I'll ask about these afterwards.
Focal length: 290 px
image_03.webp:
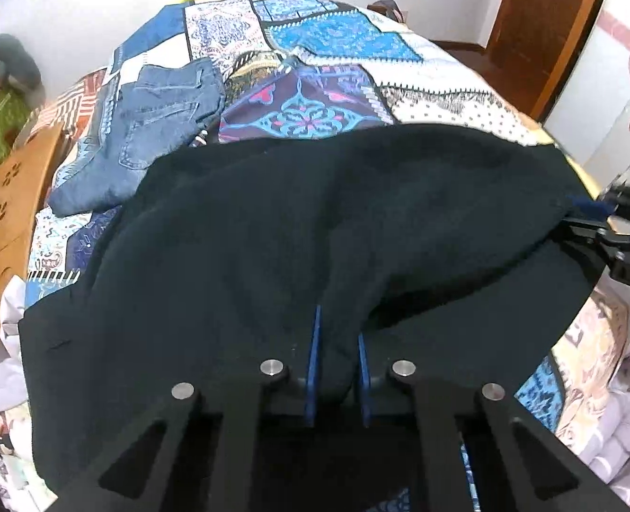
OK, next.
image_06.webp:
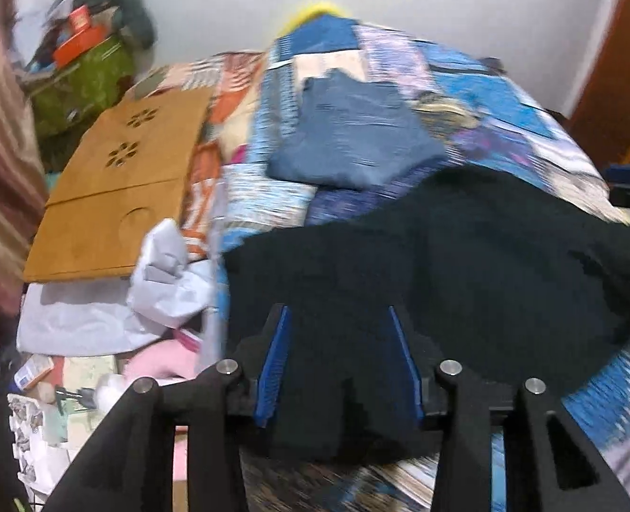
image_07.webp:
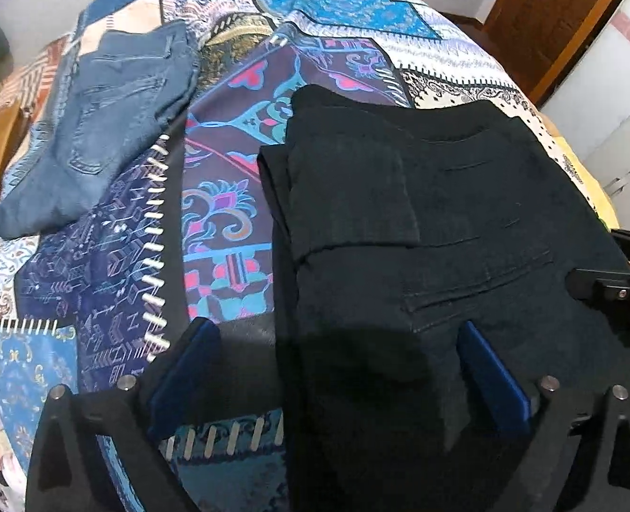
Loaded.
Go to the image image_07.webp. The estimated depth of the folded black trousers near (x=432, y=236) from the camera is 11.5 cm.
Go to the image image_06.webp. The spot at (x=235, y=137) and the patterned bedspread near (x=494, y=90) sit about 60.4 cm from each other.
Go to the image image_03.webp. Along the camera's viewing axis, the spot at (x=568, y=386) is 10.7 cm out.
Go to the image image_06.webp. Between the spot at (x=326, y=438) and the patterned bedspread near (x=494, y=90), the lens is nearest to the spot at (x=326, y=438).
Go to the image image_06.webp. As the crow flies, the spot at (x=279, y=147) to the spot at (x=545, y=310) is 36.7 cm.
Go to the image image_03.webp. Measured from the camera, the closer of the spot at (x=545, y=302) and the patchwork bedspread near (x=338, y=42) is the spot at (x=545, y=302).
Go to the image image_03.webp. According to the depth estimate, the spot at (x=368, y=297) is 12.1 cm from the camera.
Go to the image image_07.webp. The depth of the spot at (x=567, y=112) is 81.3 cm.
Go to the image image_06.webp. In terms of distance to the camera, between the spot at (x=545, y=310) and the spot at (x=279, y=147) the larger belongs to the spot at (x=279, y=147).
